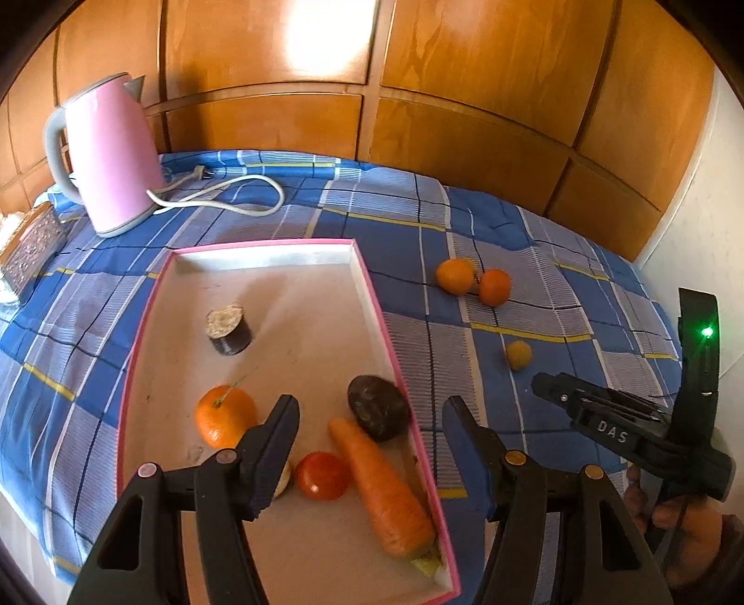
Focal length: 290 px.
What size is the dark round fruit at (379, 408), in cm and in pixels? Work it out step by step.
Physical size ≈ 4.2 cm
Opposite edges: (362, 375), (394, 436)
Size in the image = √((394 - 362)² + (436 - 375)²) = 69 px
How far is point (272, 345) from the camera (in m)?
0.21
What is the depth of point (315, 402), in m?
0.19
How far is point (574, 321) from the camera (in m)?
0.28
